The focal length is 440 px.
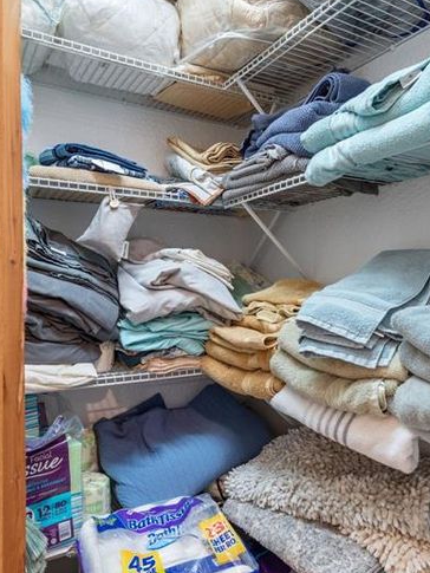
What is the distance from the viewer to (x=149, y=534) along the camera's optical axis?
1077mm

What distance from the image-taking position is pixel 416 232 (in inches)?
44.1

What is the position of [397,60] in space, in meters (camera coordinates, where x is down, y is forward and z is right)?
(-0.58, 1.17, 0.47)

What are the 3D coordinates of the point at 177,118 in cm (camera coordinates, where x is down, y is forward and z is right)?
(-60, 162, -13)

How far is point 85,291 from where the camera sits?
3.84ft

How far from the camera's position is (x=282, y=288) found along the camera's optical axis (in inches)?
51.9

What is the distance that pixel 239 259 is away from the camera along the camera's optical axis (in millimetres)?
1766

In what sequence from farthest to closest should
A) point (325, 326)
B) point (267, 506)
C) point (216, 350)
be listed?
point (216, 350)
point (267, 506)
point (325, 326)

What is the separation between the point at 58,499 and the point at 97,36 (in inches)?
48.1

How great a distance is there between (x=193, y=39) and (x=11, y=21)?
808 mm

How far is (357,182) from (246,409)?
0.83 metres

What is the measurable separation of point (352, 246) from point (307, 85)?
568mm

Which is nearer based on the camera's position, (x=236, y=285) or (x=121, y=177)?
(x=121, y=177)

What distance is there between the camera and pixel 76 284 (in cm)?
118

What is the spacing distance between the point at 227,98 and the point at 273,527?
1.28m

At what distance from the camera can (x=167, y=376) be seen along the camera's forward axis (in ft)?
4.29

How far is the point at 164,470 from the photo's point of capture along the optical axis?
127 cm

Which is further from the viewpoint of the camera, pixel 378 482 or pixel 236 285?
pixel 236 285

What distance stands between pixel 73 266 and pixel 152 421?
559mm

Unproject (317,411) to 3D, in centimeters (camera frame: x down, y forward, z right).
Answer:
(28, 99, 23)

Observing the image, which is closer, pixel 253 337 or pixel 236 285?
pixel 253 337

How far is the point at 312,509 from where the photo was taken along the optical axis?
100 cm

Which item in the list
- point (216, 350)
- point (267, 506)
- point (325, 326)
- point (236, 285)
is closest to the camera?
point (325, 326)
